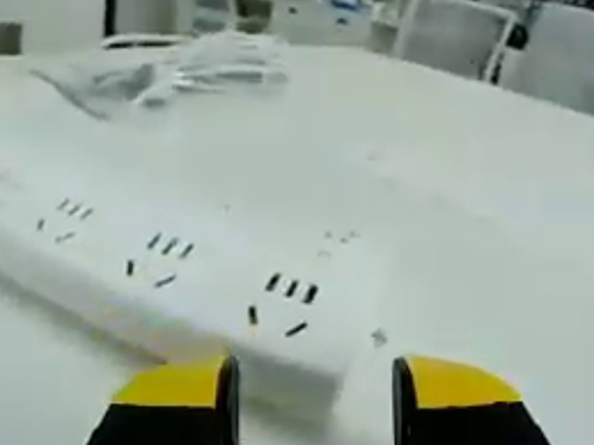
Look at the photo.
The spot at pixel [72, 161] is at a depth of 28.3cm.
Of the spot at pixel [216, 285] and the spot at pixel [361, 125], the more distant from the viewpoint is the spot at pixel [361, 125].
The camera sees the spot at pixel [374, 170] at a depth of 34.2cm.
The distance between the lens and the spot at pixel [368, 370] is 16.6cm.
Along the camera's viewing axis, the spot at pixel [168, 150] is 32.4cm out.
